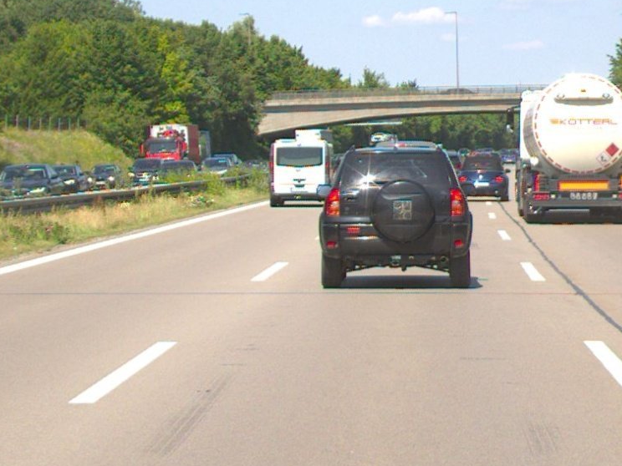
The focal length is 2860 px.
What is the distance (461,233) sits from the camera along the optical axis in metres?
31.7

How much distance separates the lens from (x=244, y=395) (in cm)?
1845

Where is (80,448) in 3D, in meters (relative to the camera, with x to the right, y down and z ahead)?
(-1.22, 1.13, 15.24)

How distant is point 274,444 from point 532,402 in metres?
3.04

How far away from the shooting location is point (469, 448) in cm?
1521

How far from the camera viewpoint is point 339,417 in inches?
669

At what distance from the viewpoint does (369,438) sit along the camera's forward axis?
15.8 meters

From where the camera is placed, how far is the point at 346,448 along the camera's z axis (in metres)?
15.1

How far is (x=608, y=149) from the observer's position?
63.7 metres

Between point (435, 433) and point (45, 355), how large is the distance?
273 inches

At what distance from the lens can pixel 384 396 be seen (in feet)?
60.6

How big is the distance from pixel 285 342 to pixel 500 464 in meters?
9.31

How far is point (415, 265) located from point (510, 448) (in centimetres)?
1688

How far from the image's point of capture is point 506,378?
1953 centimetres

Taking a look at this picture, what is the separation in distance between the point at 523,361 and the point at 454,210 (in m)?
10.3

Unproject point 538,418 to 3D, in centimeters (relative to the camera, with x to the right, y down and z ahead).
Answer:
(134, 108, 1680)

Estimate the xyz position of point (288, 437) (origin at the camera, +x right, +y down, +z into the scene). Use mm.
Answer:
(-124, 1109, 15656)

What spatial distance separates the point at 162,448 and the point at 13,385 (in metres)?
4.39
